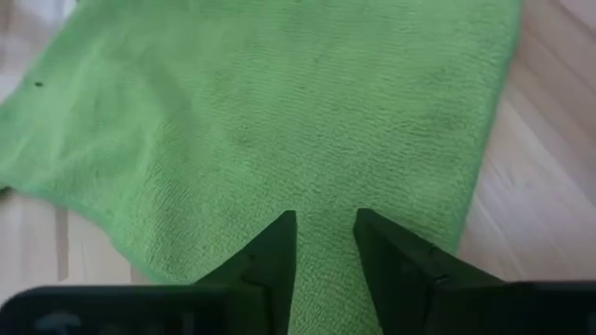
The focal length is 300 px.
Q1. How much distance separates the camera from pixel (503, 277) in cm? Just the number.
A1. 8.7

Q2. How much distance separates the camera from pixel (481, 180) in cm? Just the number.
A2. 9.3

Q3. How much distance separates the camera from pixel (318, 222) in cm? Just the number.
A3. 10.8

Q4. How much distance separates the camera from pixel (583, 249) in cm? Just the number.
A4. 8.2

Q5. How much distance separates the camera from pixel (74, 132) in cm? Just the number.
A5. 17.9

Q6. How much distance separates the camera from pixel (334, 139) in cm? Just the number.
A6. 11.3

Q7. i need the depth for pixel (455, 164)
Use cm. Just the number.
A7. 9.6

